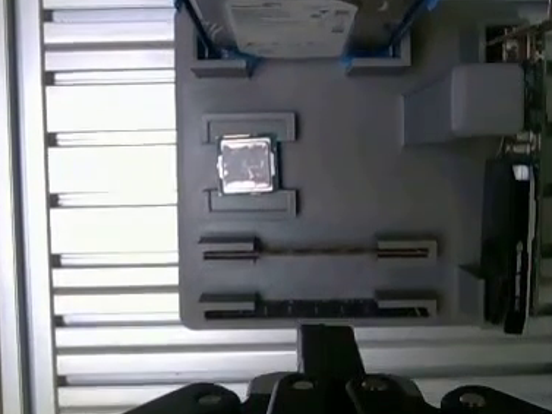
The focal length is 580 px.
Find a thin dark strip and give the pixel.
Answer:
(316, 303)

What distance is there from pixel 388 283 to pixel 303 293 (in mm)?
54

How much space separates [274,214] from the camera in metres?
0.357

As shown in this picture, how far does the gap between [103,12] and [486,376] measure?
0.343m

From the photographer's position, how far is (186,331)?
0.381 meters

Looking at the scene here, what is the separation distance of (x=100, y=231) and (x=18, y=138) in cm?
8.1

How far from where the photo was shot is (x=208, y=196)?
14.04 inches

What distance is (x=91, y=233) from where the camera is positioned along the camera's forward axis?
1.235ft

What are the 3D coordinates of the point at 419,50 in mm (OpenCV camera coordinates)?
(90, -99, 359)

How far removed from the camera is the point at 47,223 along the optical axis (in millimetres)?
376

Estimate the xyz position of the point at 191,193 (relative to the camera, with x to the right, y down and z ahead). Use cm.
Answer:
(-5.3, -0.8, 36.4)

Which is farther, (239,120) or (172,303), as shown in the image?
(172,303)

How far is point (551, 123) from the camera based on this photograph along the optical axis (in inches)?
14.47

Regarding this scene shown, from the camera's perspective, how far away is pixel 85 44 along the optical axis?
14.43 inches

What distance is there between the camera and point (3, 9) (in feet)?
1.187

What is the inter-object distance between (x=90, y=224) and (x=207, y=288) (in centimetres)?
8.7

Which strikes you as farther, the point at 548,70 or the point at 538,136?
the point at 548,70

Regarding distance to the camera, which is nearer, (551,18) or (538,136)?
(551,18)

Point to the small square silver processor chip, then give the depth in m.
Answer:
(243, 166), 0.352 m

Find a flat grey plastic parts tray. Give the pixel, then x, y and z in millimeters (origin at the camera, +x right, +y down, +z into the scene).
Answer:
(328, 202), at (33, -3, 365)
